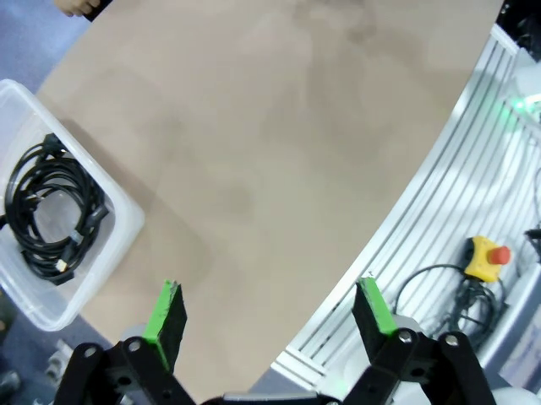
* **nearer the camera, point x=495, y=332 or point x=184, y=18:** Point x=184, y=18
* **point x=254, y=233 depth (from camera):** 40.9 centimetres
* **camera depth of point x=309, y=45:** 42.0 centimetres
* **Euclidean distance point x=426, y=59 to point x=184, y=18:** 40.4 centimetres
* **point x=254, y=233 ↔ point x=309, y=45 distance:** 29.3 centimetres
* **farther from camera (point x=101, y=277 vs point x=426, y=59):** Point x=426, y=59
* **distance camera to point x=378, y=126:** 41.7 centimetres
